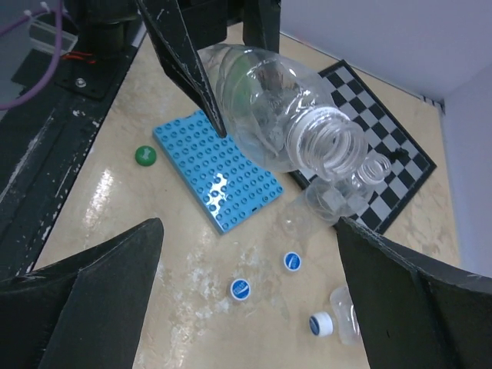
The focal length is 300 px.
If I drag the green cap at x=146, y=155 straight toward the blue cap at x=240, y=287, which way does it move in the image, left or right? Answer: Right
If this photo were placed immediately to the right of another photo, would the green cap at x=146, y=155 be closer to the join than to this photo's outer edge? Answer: Yes
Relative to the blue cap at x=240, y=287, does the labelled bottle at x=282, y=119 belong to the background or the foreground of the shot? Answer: The foreground
